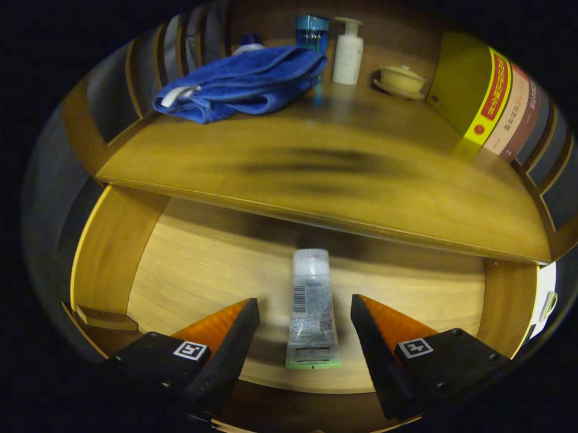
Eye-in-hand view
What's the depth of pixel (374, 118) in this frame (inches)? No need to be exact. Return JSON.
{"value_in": 7}
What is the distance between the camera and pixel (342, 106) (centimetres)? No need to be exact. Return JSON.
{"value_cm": 20}
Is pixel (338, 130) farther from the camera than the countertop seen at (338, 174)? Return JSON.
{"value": true}
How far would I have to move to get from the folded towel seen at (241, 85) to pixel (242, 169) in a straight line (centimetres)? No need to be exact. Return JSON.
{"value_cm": 11}
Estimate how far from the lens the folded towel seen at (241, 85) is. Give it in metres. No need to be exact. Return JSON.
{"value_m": 0.15}
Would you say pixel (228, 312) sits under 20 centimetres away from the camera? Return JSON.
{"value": true}
